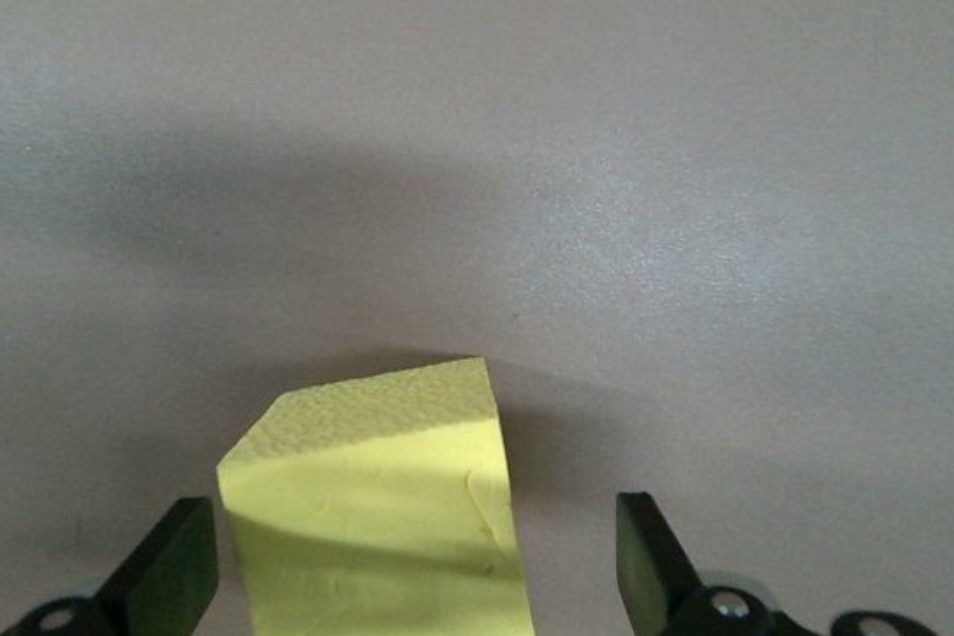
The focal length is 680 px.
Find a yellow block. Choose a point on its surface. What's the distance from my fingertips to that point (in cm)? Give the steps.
Where the fingertips would meet: pixel (416, 503), depth ≈ 16.4 cm
Yellow block: pixel (365, 490), depth ≈ 14.0 cm
Ahead = object depth − fingertip depth = 14.0 − 16.4 = -2.4 cm
Right of the fingertips ≈ -0.9 cm
Down from the fingertips ≈ -1.1 cm
Straight-line distance = √(ahead² + right² + down²) = √((-2.4)² + (-0.9)² + (-1.1)²) = 2.8 cm
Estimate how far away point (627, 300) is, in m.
0.20
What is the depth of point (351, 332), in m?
0.20
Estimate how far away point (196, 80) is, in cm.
19.4
